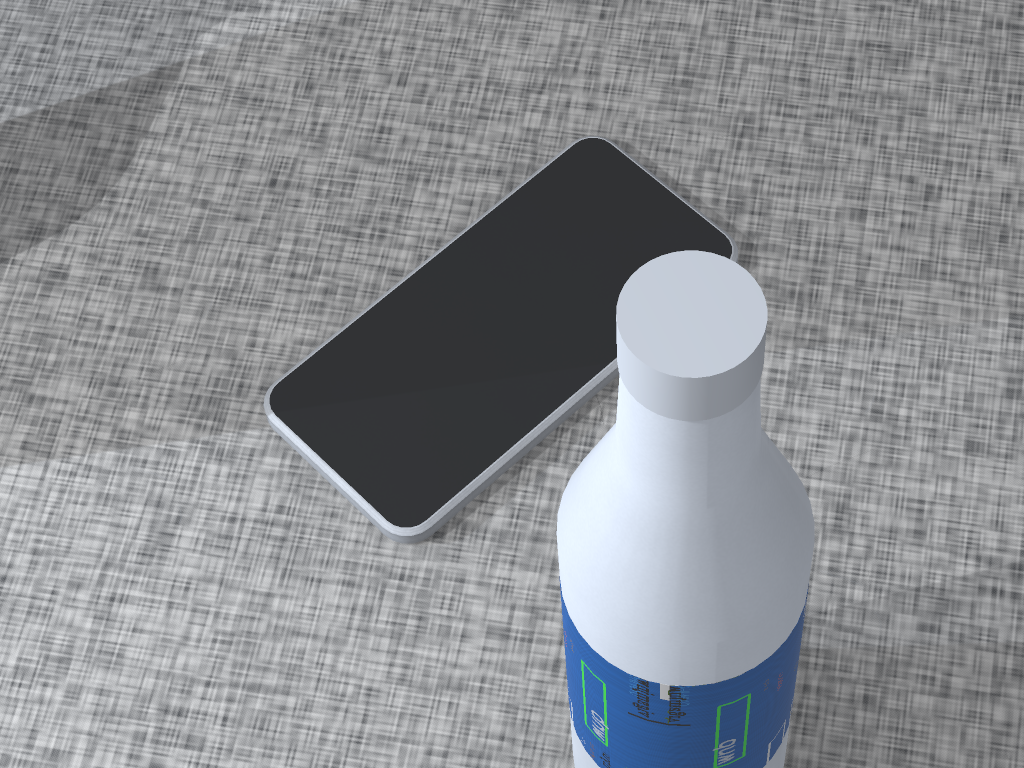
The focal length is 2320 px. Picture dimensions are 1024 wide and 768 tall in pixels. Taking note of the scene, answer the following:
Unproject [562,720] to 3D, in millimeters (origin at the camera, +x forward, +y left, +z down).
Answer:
(664, -14, 97)

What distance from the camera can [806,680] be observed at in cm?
66.7

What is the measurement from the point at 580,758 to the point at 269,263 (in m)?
0.209

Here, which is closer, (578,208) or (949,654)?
(949,654)

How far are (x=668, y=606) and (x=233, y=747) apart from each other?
19.5cm

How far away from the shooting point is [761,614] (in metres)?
0.524

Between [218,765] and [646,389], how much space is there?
9.97 inches

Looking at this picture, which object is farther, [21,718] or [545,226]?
[545,226]

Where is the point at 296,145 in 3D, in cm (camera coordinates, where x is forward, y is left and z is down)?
(77.4, 7.2, -8.0)

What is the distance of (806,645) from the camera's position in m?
0.672

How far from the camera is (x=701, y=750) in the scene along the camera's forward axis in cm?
57.9

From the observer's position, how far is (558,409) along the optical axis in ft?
2.322

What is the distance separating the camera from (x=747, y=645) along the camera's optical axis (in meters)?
0.532

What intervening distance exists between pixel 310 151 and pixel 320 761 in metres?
0.217

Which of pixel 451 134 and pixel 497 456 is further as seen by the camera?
pixel 451 134

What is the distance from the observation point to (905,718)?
659 mm

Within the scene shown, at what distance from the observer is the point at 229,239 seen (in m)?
0.756
